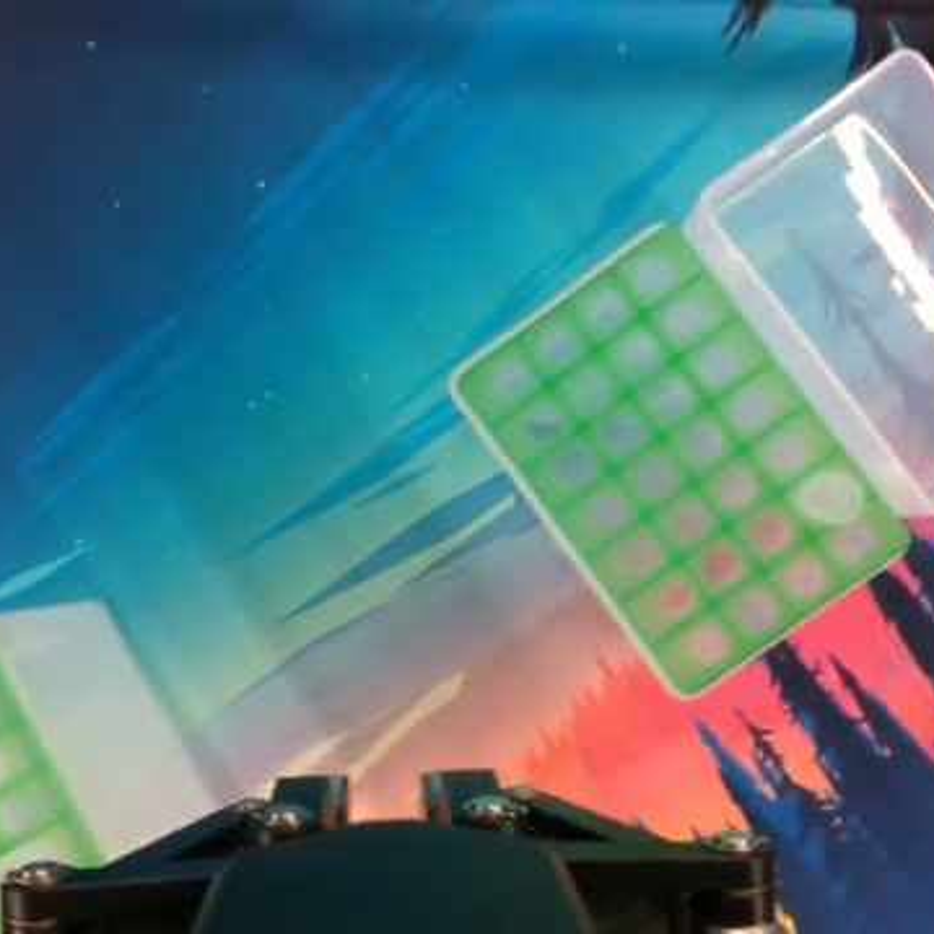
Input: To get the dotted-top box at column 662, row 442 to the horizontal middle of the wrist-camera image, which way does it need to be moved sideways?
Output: left
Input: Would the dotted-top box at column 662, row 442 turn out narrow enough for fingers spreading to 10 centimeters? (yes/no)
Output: yes
